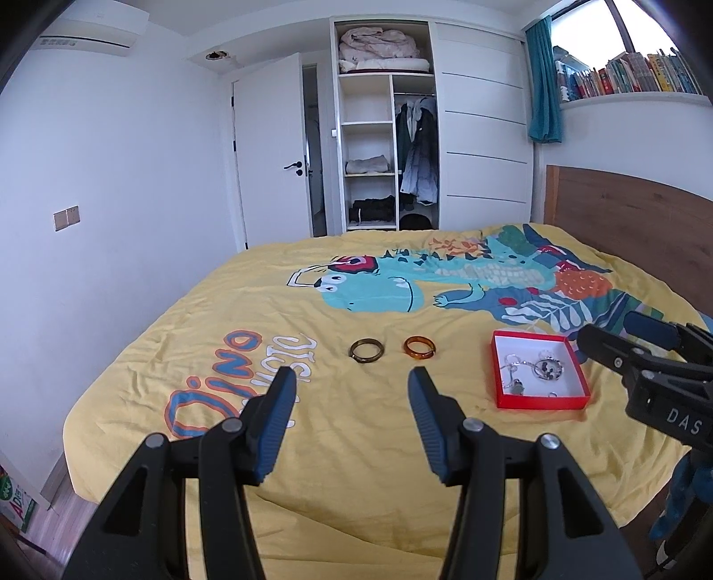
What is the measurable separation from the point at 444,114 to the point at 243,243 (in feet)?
6.99

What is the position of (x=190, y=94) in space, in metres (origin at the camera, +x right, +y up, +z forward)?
(-1.322, 1.681, 1.456)

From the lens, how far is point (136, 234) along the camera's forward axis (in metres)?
1.27

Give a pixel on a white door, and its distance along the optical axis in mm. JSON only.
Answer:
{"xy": [272, 152], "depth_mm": 1952}

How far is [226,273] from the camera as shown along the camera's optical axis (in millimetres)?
1158

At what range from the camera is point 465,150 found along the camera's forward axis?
1.51 meters

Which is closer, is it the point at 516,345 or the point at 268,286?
the point at 516,345

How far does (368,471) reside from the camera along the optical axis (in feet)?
1.12

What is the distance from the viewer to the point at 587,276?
71.1 cm

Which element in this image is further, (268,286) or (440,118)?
(440,118)

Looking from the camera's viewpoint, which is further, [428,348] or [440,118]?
[440,118]

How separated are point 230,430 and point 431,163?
192.6cm

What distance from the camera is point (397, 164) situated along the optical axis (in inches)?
67.09

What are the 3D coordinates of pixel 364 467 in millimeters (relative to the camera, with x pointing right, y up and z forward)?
(17, -244, 348)

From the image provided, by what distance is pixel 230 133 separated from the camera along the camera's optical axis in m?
2.03

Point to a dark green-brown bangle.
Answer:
[366, 350]

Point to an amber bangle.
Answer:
(419, 347)

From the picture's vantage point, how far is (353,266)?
3.504 ft

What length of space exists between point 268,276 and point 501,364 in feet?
2.86

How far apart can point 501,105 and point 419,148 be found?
0.72 m

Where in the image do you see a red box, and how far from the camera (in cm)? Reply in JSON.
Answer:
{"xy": [537, 376], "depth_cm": 47.6}

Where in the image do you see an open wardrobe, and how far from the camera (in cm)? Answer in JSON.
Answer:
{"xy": [383, 147], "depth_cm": 195.3}

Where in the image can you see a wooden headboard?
(633, 214)
